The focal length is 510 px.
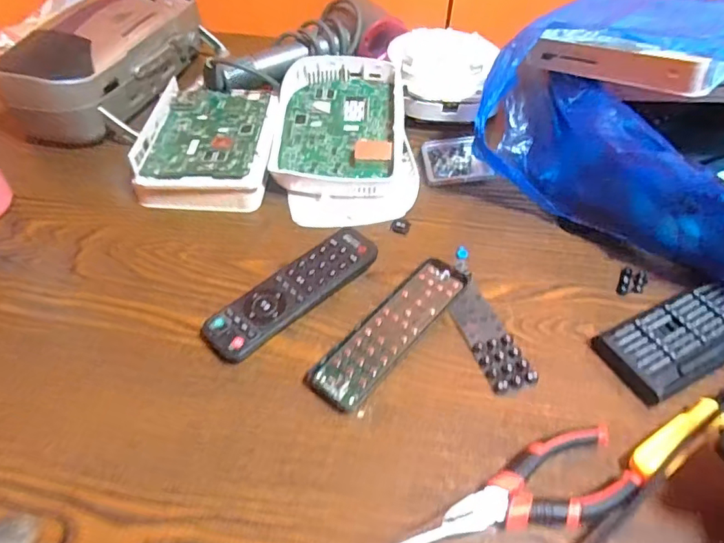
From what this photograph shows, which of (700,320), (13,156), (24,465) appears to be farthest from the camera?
(13,156)

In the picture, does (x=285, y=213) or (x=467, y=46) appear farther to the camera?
(x=467, y=46)

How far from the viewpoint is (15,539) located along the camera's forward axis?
0.238 m

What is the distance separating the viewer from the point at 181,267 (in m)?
0.449

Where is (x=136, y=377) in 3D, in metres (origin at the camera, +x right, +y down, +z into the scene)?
(-0.169, 0.080, 0.383)

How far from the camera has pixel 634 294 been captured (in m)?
0.442

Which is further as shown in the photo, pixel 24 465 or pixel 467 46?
pixel 467 46

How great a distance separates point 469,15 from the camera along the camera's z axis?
68.0cm

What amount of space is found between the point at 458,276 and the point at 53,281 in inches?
13.49

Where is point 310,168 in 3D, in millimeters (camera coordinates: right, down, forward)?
(-51, -103, 511)

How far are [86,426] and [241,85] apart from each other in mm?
398

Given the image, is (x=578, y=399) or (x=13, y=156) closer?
(x=578, y=399)

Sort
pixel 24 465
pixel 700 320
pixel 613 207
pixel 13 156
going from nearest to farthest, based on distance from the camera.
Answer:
pixel 24 465
pixel 700 320
pixel 613 207
pixel 13 156

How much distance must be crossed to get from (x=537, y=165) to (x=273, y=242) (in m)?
0.282

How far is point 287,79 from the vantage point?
560mm

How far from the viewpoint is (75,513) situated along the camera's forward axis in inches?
12.43

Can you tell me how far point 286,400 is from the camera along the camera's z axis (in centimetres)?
37.1

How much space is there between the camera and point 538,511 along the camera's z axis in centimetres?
31.3

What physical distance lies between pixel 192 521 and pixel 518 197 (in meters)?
0.404

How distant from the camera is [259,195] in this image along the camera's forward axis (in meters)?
0.492

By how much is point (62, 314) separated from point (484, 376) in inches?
13.47

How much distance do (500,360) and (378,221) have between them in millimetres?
175

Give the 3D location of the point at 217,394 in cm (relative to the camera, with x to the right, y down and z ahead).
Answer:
(-10.5, 9.0, 37.2)
